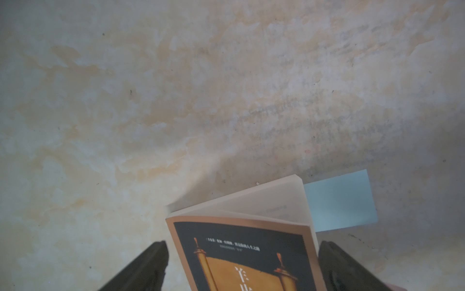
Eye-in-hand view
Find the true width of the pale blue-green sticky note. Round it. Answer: about 7 centimeters
